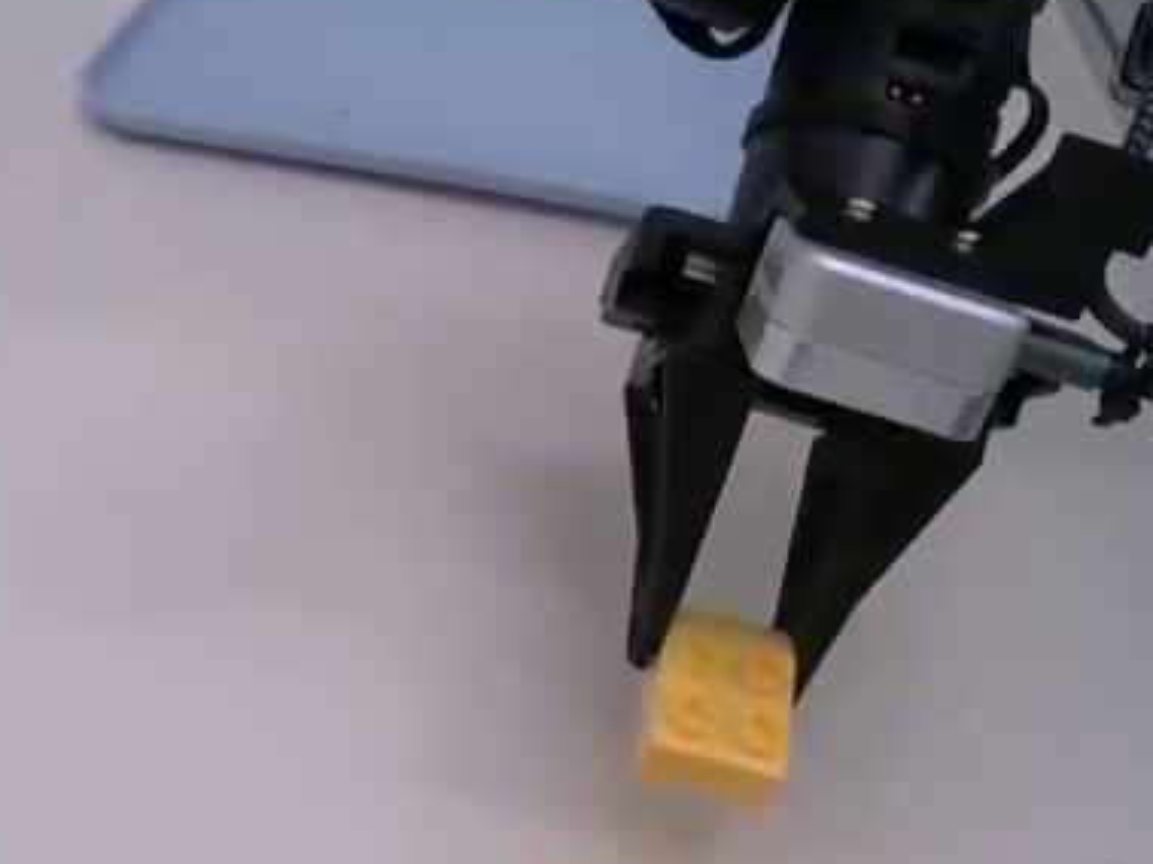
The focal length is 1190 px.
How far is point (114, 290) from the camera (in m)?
0.443
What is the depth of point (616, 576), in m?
0.372
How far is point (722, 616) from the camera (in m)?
0.293
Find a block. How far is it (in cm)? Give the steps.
Pixel: (713, 737)
Edges: (705, 788), (739, 621)
Span in the image = sqrt((739 - 705)^2 + (788 - 621)^2) = 170 px
True span: about 4.2 cm
Distance = focal length * true span / span in the image = 1190 * 4.2 / 170 = 29.4 cm
